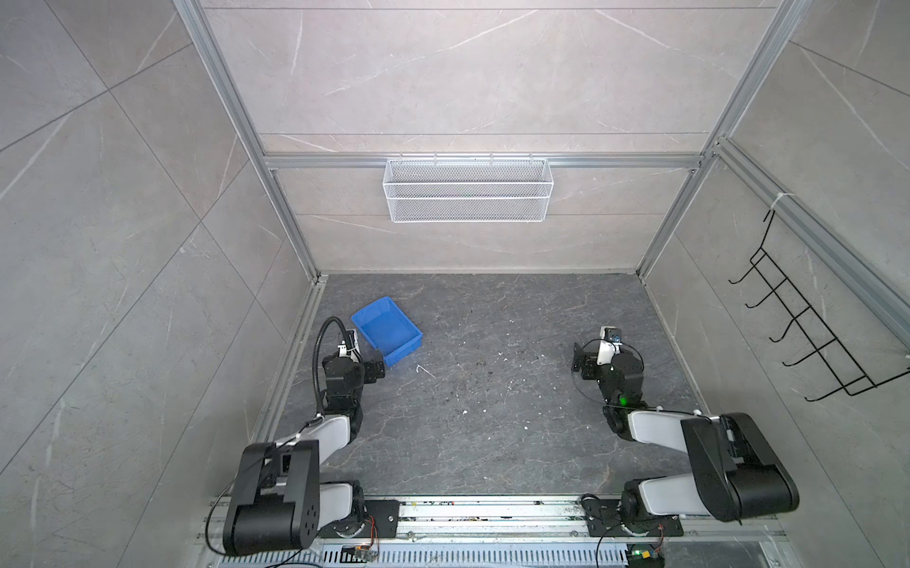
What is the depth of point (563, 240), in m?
1.172
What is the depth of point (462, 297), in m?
1.167
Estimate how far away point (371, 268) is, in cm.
126.3
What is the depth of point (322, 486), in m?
0.614
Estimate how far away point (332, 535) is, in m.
0.728
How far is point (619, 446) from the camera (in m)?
0.853
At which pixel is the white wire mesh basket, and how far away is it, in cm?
(528, 196), 90.1 cm
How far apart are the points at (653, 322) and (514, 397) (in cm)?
54.2
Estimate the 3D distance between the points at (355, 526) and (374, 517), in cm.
6.2
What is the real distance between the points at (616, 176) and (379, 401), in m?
0.919
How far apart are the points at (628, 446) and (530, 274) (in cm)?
61.7
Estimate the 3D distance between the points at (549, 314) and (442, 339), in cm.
35.8
